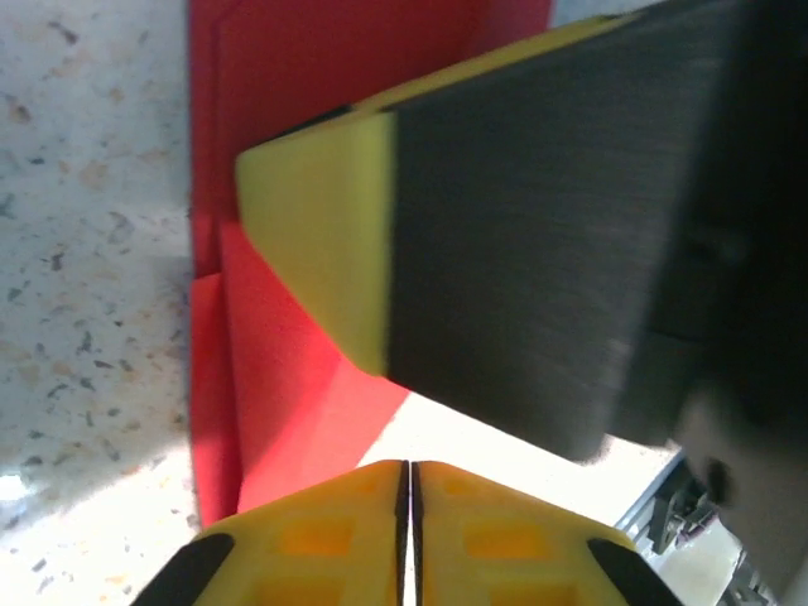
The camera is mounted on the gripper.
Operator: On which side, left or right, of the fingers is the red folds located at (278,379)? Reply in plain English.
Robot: The side of the gripper that the red folds located at (278,379) is on is the left.
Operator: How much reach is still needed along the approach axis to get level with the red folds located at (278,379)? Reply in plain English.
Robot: In the gripper's forward direction, the gap from the tips to the red folds located at (278,379) measures 19 mm.
